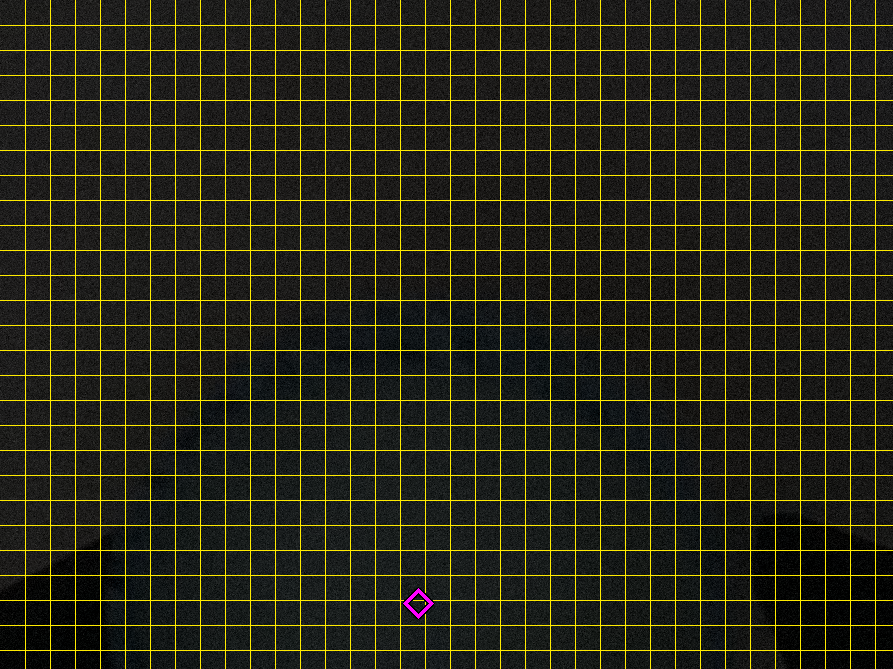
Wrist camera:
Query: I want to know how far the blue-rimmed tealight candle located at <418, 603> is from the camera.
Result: The depth is 83 mm.
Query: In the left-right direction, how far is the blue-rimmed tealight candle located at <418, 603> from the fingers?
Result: Best guess: 6 mm left.
